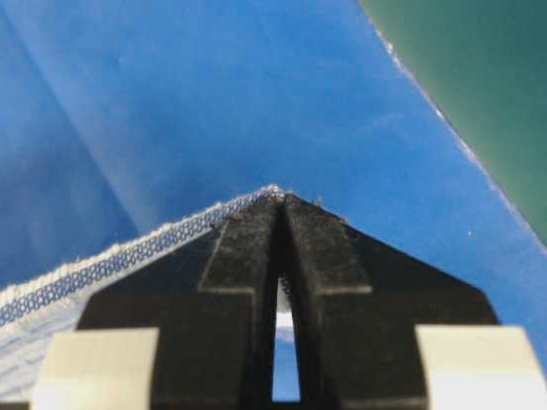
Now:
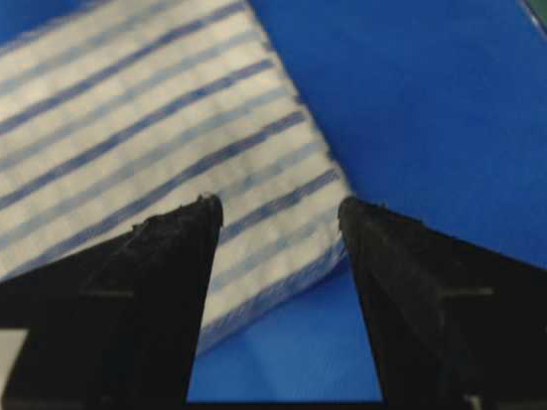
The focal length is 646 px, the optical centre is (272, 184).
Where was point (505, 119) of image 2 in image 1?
[419, 192]
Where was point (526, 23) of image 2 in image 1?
[432, 114]
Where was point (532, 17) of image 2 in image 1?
[437, 109]
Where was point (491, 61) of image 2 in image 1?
[406, 146]
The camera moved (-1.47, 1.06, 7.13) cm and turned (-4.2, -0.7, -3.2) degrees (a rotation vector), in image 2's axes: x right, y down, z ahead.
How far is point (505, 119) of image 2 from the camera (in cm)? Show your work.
Same point in image 1: (419, 192)
Lens distortion: small
With the camera's turn undone = (419, 192) rotated by (4.2, 0.7, 3.2) degrees = (428, 153)
Disparity in x = 428 − 505 = -77 px
Pixels from centre = 428 − 272 = 156 px
Depth = (focal length × move right − pixels from centre × move ahead) ÷ disparity = (646 × (-1.47) − 156 × 7.13) ÷ (-77) = (-949.62 − 1112.28) ÷ (-77) = -2061.9 ÷ (-77) = 26.8 cm
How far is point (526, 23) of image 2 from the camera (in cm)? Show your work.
Same point in image 1: (432, 114)
Lens distortion: small
With the camera's turn undone = (432, 114) rotated by (4.2, 0.7, 3.2) degrees = (447, 75)
Disparity in x = 447 − 526 = -79 px
Pixels from centre = 447 − 272 = 175 px
Depth = (focal length × move right − pixels from centre × move ahead) ÷ disparity = (646 × (-1.47) − 175 × 7.13) ÷ (-79) = (-949.62 − 1247.75) ÷ (-79) = -2197.37 ÷ (-79) = 27.8 cm
